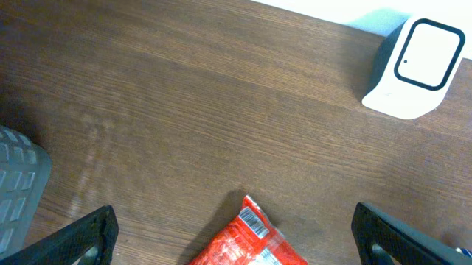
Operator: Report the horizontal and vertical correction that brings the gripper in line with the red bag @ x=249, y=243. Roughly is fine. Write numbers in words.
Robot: Right: two centimetres, down: eighteen centimetres.
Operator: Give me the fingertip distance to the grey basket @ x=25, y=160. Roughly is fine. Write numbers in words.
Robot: Thirty-two centimetres.
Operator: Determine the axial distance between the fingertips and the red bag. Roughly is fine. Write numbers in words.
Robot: Fourteen centimetres.
